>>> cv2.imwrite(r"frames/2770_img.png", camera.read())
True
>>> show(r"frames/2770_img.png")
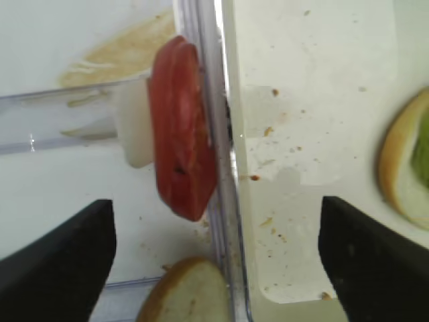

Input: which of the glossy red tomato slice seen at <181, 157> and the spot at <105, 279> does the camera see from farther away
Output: The glossy red tomato slice seen at <181, 157>.
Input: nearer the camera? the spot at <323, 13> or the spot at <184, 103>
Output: The spot at <184, 103>.
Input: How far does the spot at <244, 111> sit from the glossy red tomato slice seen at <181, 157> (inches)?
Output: 2.6 inches.
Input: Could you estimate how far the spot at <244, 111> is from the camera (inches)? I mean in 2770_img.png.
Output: 7.8 inches.
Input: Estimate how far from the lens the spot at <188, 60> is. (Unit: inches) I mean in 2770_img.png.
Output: 5.7 inches.
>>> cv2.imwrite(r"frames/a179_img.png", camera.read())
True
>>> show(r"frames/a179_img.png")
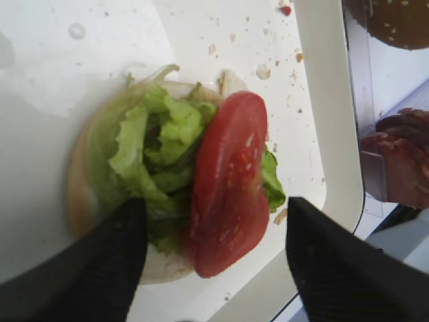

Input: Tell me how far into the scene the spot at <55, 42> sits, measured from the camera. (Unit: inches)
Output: 4.7 inches.
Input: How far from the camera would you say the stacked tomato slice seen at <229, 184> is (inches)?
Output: 5.0 inches.
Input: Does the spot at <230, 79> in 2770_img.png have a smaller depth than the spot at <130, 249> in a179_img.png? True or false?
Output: False.
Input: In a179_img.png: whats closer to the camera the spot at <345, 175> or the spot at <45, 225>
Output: The spot at <45, 225>.
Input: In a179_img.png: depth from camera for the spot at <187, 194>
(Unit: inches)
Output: 4.8 inches.
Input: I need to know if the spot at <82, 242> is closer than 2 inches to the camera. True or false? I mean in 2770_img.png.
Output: False.
